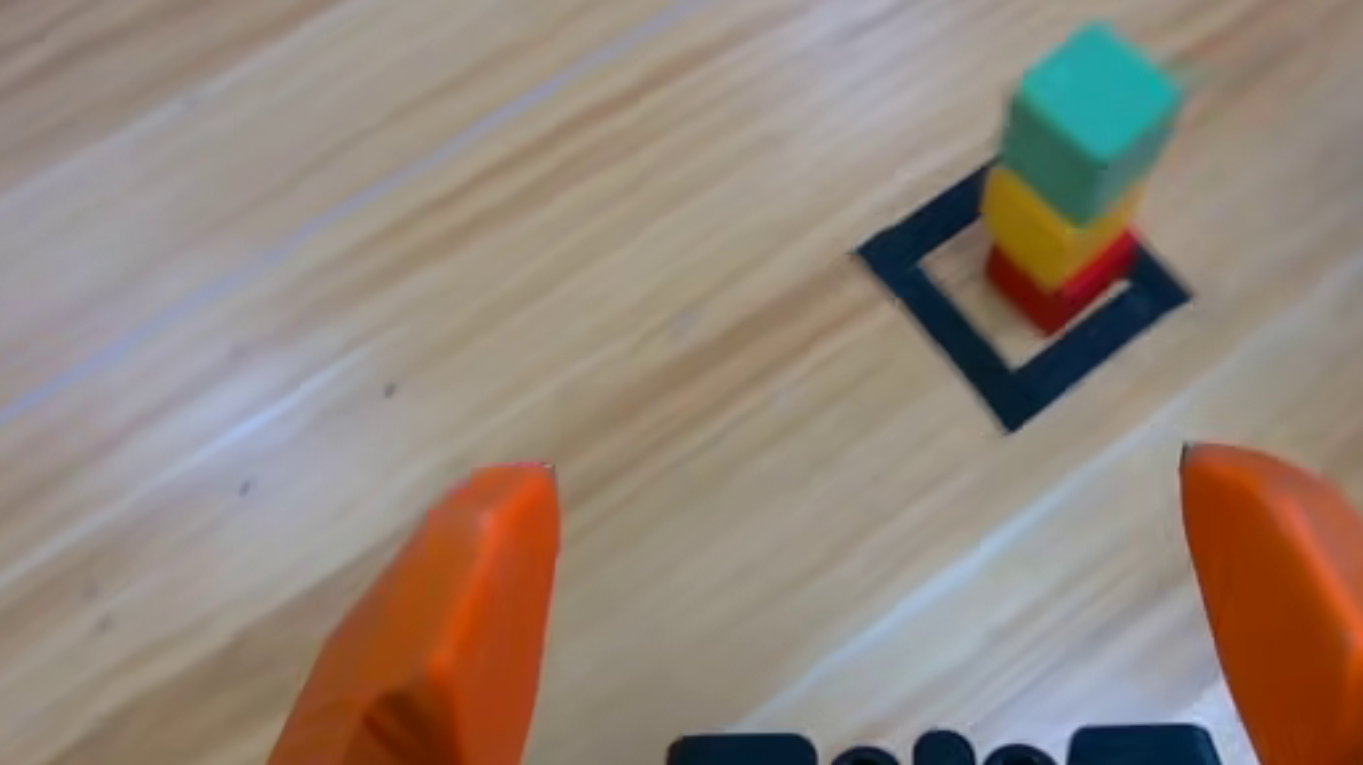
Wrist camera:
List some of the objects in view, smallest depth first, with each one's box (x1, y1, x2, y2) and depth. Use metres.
- green cube: [1002, 24, 1182, 226]; 0.323 m
- yellow cube: [980, 165, 1145, 290]; 0.370 m
- red cube: [986, 231, 1140, 335]; 0.408 m
- black square frame: [856, 165, 1190, 433]; 0.443 m

